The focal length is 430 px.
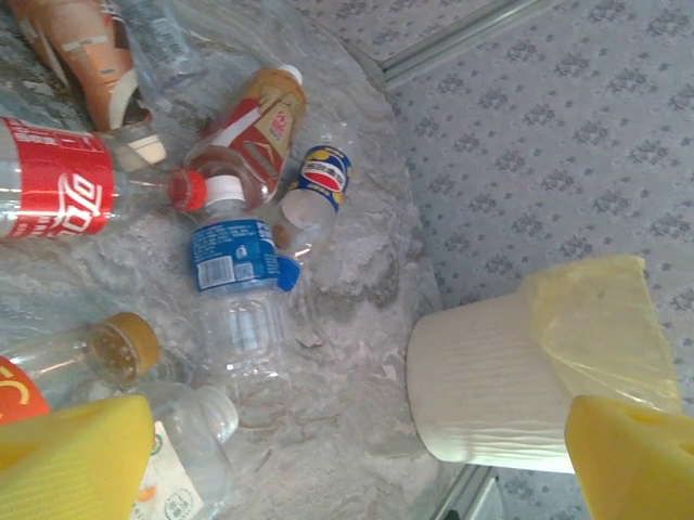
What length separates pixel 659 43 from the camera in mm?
621

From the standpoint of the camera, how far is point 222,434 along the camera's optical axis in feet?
0.905

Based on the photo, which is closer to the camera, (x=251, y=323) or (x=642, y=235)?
(x=251, y=323)

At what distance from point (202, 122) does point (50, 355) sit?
0.765ft

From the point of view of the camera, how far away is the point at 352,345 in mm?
501

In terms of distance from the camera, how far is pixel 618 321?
43.5 centimetres

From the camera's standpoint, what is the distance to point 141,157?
290 millimetres

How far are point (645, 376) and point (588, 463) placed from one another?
40.9 centimetres

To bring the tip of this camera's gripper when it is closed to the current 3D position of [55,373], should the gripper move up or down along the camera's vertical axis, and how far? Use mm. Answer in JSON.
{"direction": "down", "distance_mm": 31}

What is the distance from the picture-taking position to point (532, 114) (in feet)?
2.361

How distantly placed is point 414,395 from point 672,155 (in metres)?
0.519

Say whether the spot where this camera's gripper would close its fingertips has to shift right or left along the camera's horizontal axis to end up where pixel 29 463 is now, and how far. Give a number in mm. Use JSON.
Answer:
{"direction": "left", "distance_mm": 49}

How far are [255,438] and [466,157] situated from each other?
24.47 inches

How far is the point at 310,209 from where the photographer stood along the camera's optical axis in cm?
41.1

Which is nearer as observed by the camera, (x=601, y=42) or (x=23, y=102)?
(x=23, y=102)

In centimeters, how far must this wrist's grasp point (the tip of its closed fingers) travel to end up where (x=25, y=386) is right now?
17.5

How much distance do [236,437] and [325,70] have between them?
49.3 centimetres

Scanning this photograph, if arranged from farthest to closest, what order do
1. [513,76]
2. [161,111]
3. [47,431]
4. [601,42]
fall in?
[513,76], [601,42], [161,111], [47,431]

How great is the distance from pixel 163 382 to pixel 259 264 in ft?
0.340

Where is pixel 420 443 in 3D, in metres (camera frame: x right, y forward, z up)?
(0.092, 0.576, -0.249)

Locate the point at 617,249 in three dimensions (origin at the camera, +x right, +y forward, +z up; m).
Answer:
(0.421, 0.669, 0.017)

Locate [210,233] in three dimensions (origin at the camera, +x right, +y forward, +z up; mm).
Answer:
(-104, 312, 20)

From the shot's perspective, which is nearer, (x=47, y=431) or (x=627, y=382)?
(x=47, y=431)

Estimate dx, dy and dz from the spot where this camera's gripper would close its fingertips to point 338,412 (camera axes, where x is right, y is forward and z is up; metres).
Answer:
(-0.016, 0.359, -0.126)

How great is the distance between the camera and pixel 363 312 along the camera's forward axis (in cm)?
53.9

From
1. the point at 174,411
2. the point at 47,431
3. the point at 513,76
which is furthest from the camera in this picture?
the point at 513,76

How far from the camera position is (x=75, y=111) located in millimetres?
292
